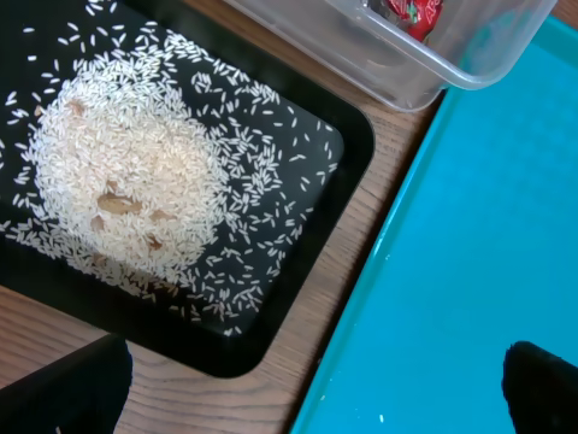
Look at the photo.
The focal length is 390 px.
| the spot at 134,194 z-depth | 26.1 centimeters |
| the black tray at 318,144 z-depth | 26.7 centimeters |
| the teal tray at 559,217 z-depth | 28.4 centimeters |
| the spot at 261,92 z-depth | 26.0 centimeters |
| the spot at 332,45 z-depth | 25.6 centimeters |
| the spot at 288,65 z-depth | 23.8 centimeters |
